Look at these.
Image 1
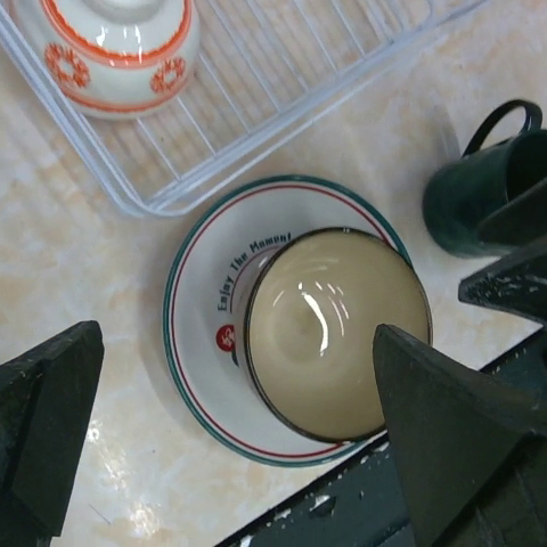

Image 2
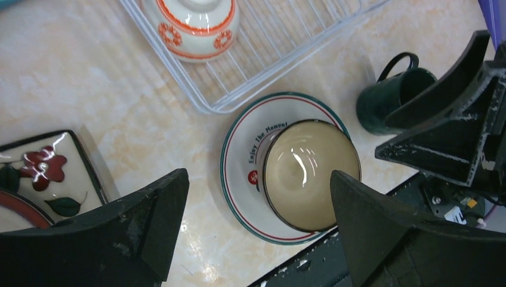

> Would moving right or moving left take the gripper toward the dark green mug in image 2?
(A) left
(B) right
B
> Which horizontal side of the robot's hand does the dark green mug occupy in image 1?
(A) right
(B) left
A
